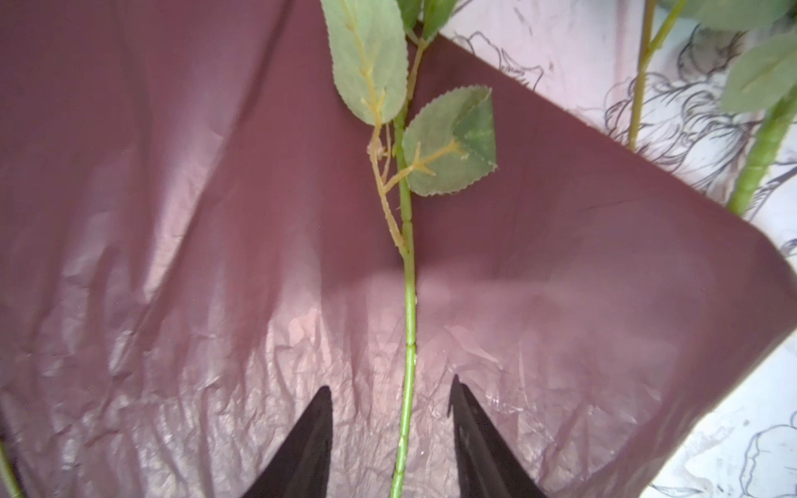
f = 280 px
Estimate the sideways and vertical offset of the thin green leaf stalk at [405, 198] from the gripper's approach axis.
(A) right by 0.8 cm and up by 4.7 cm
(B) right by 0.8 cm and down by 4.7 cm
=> A
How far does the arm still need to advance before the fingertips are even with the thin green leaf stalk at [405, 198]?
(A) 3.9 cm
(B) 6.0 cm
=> B
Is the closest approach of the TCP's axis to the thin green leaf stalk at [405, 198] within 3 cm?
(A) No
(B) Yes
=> A
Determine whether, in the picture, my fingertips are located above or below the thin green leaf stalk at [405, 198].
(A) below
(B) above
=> A
